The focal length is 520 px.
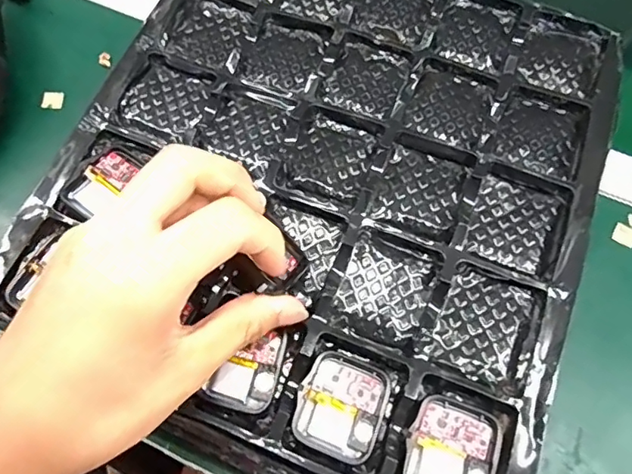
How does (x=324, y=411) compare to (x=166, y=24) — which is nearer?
(x=324, y=411)

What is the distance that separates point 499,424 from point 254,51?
24.0 cm

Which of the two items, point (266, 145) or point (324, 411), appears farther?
point (266, 145)

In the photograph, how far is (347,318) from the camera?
0.259 m

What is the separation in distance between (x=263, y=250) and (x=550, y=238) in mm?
150

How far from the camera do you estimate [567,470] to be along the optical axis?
0.340m

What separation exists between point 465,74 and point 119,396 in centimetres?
25.2

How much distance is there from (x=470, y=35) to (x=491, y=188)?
105 mm

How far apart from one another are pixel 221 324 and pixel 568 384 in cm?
26.0

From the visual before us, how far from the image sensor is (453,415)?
23.9 centimetres

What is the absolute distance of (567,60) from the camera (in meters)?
0.311

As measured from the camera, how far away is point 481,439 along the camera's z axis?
0.235 m

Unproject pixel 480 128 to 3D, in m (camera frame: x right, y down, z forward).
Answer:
(0.091, -0.061, 0.294)

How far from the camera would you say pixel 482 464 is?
0.758ft

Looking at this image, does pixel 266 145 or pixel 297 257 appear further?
pixel 266 145

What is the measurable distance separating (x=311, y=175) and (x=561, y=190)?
0.426ft

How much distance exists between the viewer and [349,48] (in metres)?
0.311

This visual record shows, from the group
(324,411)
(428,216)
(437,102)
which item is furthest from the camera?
(437,102)

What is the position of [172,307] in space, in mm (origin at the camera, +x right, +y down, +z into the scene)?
(-51, 25, 183)

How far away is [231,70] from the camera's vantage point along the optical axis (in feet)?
0.991

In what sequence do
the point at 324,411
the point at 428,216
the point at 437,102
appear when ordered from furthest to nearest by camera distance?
the point at 437,102 → the point at 428,216 → the point at 324,411

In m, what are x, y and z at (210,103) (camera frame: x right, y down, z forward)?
(-0.061, -0.077, 0.295)

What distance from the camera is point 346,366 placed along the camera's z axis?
9.68 inches
